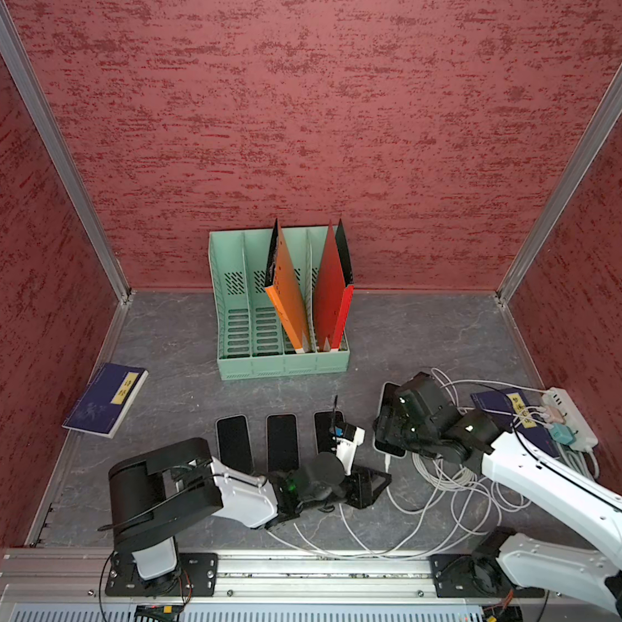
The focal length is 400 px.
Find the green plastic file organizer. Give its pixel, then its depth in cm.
(254, 341), 111.2 cm
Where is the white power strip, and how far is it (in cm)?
(585, 439), 90.3 cm
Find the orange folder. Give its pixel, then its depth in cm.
(283, 291), 85.8 cm
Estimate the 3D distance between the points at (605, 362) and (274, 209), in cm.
84.6
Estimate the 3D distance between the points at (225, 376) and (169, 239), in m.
0.42
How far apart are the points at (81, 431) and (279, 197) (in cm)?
74.5
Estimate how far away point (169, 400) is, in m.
1.00
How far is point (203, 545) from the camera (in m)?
0.79
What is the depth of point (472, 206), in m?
1.04
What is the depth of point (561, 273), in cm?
102.6
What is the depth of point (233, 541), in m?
0.79
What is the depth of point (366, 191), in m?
1.00
